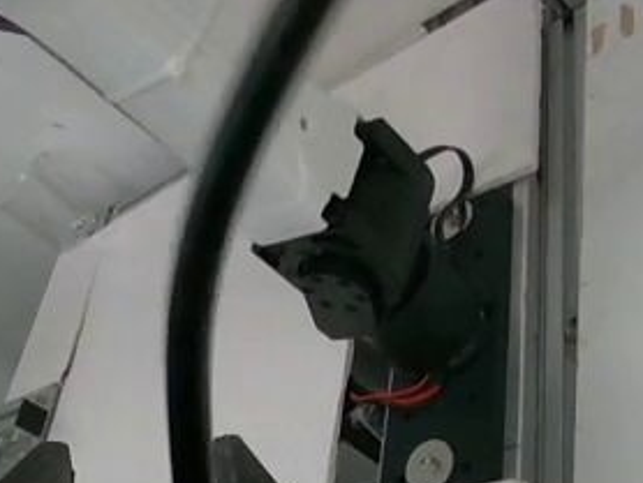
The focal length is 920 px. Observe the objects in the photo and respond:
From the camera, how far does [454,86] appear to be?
68.0 cm

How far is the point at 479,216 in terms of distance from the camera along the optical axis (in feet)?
1.889

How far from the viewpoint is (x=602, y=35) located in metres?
0.607

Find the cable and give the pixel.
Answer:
(204, 308)

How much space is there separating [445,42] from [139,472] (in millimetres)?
396

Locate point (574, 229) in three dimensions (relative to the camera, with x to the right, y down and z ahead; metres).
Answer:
(0.135, -0.005, 0.527)

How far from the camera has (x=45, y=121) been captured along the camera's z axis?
94.1cm

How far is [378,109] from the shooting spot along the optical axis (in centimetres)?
73.2

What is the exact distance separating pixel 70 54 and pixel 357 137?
139 millimetres

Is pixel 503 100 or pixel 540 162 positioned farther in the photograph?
pixel 503 100

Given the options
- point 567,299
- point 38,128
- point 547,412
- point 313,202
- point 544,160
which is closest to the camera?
point 313,202

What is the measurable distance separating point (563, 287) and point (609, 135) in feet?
0.324

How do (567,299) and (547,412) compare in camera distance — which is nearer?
(547,412)

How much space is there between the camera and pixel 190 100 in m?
0.383

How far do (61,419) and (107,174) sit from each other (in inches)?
11.59

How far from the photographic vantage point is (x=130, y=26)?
1.182 ft

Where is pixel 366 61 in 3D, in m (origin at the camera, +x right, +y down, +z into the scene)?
(0.034, -0.148, 0.795)

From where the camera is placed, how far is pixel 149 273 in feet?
2.797
